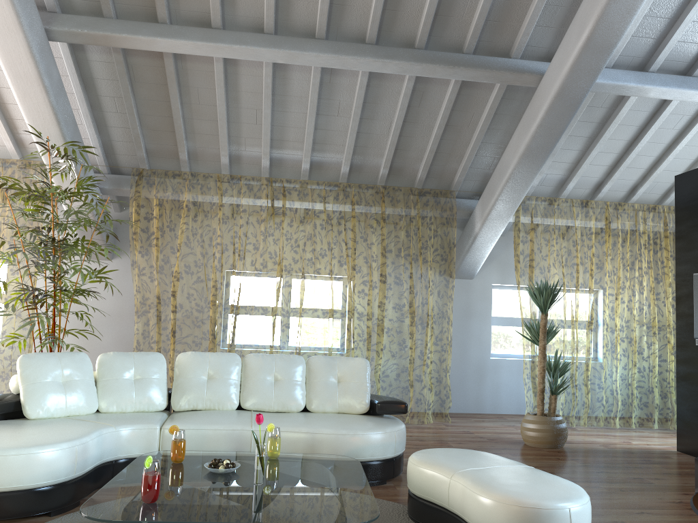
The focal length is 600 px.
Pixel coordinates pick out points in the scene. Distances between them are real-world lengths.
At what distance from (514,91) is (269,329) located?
7765mm

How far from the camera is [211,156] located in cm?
639

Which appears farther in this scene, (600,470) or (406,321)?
(406,321)

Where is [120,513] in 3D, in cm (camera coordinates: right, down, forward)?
(-88, 97, 233)

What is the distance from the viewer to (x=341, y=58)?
5.01 metres

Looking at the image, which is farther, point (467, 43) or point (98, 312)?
point (98, 312)

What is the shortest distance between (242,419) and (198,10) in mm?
3250

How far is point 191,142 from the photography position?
6208mm

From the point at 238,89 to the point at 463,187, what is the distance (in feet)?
9.13

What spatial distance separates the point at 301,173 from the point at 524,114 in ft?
7.86

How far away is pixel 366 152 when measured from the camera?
20.9 ft

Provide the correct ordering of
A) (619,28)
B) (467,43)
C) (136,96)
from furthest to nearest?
1. (136,96)
2. (467,43)
3. (619,28)

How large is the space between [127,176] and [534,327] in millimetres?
4497

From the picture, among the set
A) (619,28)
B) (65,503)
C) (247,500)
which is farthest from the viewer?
(619,28)

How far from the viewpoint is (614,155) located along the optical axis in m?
6.50

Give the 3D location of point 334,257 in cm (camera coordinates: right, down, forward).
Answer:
(-30, -9, 1242)

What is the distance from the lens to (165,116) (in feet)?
19.3

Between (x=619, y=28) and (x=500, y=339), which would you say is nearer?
(x=619, y=28)

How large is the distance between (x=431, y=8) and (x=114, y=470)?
161 inches

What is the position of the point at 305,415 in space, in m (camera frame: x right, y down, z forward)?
(-0.31, 1.10, 4.31)

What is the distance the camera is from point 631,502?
3853 millimetres

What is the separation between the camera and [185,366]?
4.39m

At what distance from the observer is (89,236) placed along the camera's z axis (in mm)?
6611
